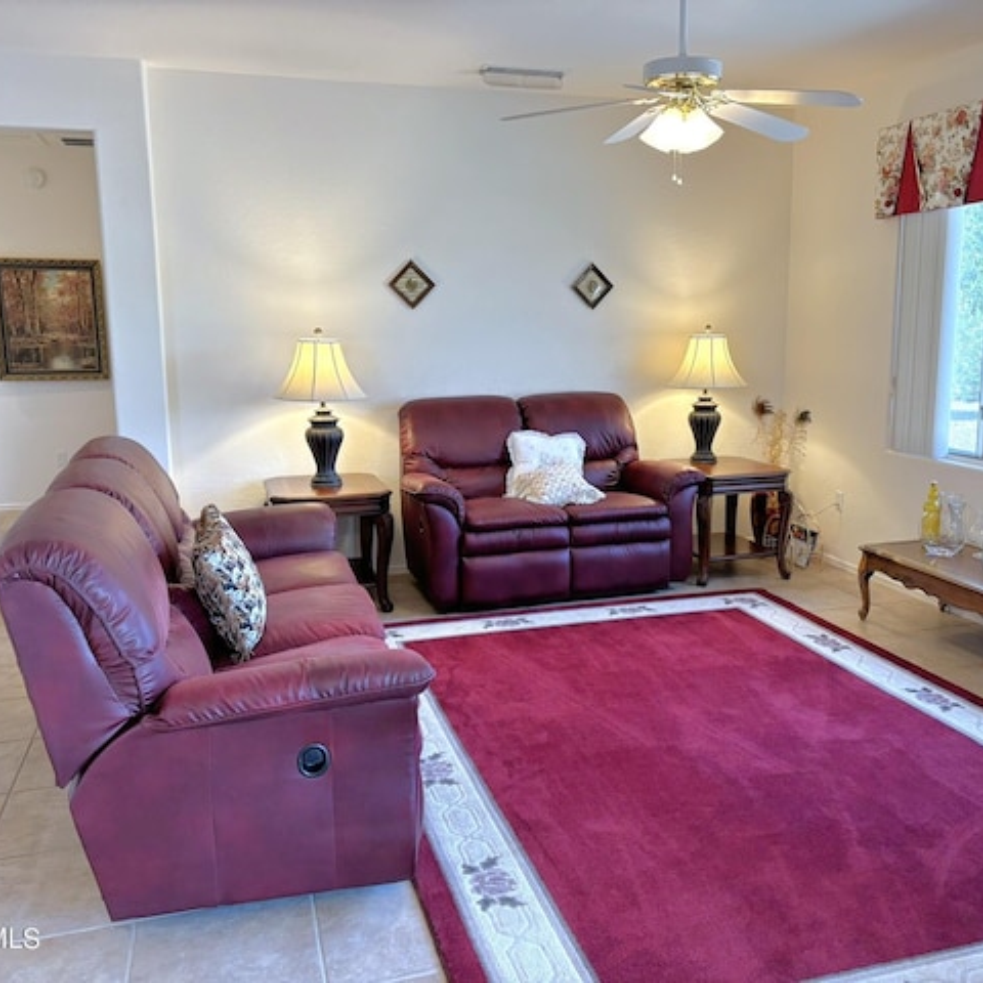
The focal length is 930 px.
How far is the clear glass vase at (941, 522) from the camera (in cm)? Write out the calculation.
Edges: (944, 494), (944, 557)
Real size ≈ 29.3 cm
Size in the image = 557 - 494 = 63 px
Depth = focal length × real size / size in the image = 930 × 29.3 / 63 = 432.5 cm
